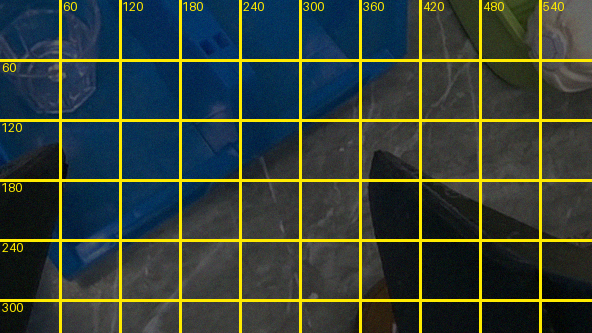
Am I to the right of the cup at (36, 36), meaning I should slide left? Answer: Yes
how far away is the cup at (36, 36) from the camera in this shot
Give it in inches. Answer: Around 16.3 in
